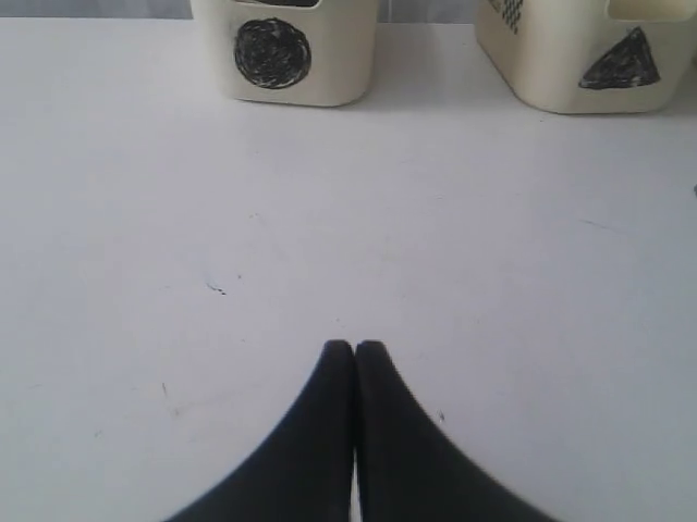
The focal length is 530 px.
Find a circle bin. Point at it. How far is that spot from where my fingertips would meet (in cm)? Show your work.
Where the fingertips would meet: pixel (354, 379), depth ≈ 12.0 cm
Circle bin: pixel (303, 54), depth ≈ 45.5 cm
Ahead = object depth − fingertip depth = 45.5 − 12.0 = 33.5 cm
Right of the fingertips ≈ -3.8 cm
Down from the fingertips ≈ -18.6 cm
Total distance = √(ahead² + right² + down²) = √(33.5² + (-3.8)² + (-18.6)²) = 38.5 cm
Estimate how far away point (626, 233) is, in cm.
38.3
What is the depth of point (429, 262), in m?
0.351
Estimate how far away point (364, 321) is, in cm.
30.9
